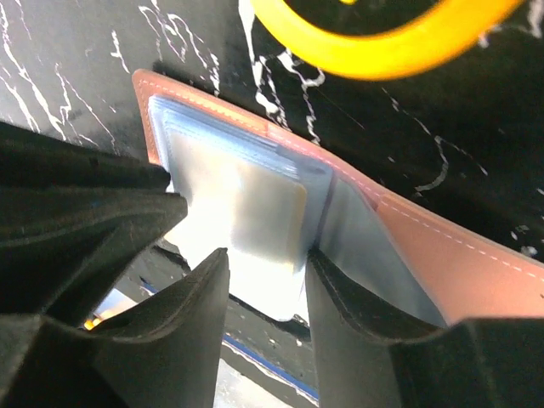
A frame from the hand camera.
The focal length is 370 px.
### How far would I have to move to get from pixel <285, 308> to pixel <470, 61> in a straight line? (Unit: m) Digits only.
0.133

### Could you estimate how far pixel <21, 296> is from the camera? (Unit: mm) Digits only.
100

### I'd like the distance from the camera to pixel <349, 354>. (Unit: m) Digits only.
0.066

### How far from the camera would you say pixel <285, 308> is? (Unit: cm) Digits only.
17.7

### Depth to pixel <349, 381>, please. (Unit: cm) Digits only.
6.7

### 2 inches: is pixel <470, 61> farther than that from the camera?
Yes.

